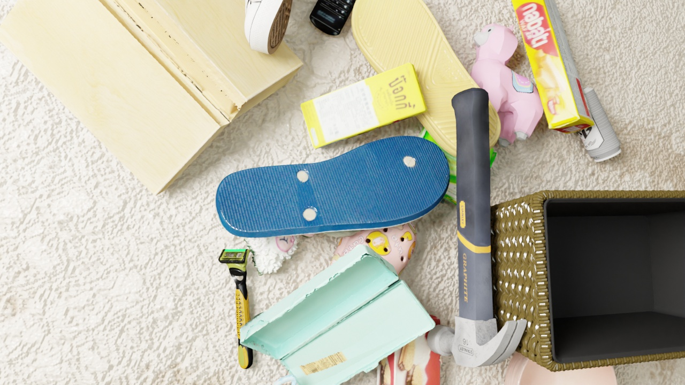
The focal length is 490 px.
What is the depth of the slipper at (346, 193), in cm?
59.4
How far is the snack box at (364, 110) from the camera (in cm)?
60.7
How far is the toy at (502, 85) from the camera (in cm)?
68.4
